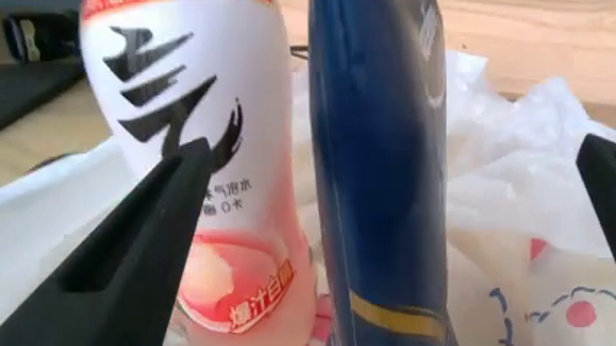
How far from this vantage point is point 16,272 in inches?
8.21

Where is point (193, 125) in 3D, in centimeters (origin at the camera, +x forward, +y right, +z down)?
(12.2, -2.8, -1.2)

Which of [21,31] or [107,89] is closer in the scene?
[107,89]

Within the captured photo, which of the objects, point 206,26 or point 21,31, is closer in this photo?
point 206,26

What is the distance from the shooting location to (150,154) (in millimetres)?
131

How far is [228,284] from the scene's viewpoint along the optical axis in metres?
0.154

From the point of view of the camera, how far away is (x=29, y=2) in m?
0.446

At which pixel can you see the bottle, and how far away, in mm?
[245, 178], 132 mm

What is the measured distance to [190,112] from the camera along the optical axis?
121 mm

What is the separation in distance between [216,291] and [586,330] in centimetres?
12.9

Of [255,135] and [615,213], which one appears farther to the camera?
[255,135]

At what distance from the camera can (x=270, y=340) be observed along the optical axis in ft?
0.554

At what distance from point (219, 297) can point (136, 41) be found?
83 millimetres

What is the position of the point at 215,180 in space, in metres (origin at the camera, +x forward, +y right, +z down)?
(0.130, -0.024, 0.002)

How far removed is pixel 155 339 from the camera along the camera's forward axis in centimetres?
9.0

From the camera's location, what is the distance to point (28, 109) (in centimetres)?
50.7

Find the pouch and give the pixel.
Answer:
(373, 171)

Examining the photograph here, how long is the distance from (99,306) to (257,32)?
0.250 ft

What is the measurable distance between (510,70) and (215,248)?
1.204 feet
